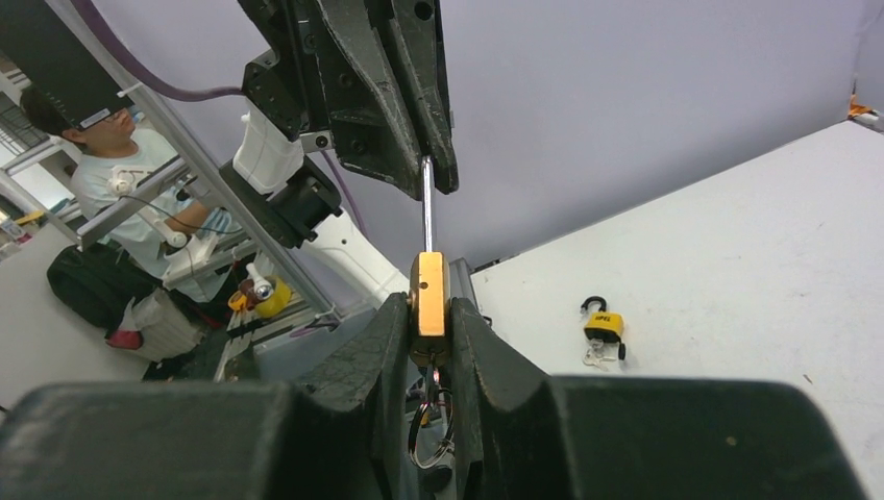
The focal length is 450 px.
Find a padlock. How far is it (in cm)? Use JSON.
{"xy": [603, 328], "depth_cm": 62.6}
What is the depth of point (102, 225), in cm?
80.7
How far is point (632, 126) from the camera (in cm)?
77.5
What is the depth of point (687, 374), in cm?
56.1
